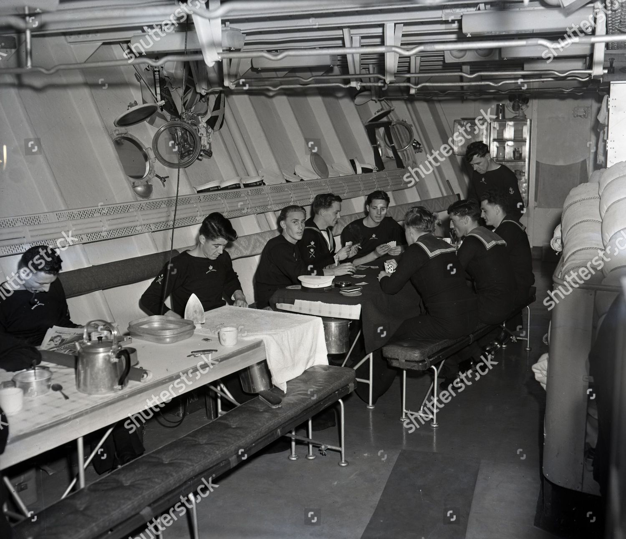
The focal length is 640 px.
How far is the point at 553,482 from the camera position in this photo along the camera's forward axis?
3787mm

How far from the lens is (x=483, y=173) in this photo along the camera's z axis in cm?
902

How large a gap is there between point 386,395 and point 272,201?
9.42 ft

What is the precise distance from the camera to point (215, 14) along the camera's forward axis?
11.3ft

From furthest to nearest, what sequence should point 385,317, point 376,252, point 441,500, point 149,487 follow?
point 376,252, point 385,317, point 441,500, point 149,487

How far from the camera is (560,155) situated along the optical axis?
12539 mm

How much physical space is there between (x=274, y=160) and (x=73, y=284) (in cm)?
367

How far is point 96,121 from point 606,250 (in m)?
4.53

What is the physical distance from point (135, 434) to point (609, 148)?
4529mm

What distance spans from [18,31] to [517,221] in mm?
4895

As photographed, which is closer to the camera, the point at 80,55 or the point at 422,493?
the point at 422,493

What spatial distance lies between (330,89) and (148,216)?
4568 millimetres

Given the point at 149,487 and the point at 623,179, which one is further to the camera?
the point at 623,179

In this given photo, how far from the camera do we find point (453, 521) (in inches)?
148

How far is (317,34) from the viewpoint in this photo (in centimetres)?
556

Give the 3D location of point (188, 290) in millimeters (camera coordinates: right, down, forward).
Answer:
(-1026, 175, 5277)

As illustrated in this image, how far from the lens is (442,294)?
5207mm

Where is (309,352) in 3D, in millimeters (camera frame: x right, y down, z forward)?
(-21, 570, 4375)

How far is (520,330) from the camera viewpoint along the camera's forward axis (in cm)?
762

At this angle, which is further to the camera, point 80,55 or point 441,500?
point 80,55

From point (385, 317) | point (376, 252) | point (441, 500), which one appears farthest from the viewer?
point (376, 252)

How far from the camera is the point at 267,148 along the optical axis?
8102 millimetres

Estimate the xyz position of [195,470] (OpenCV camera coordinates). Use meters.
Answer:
(-0.58, 0.99, 3.15)
